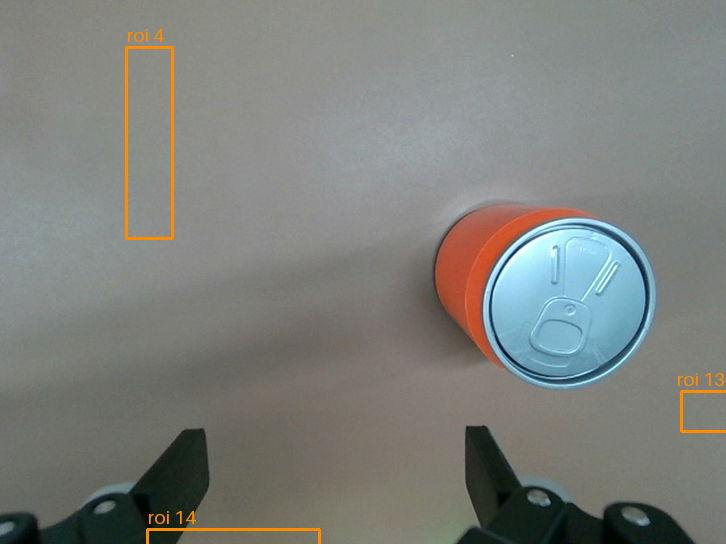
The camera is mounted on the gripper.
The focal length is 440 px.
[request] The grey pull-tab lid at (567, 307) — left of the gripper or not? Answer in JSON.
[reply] {"estimate": false}
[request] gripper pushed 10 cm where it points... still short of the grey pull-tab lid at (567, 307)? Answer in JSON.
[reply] {"estimate": true}
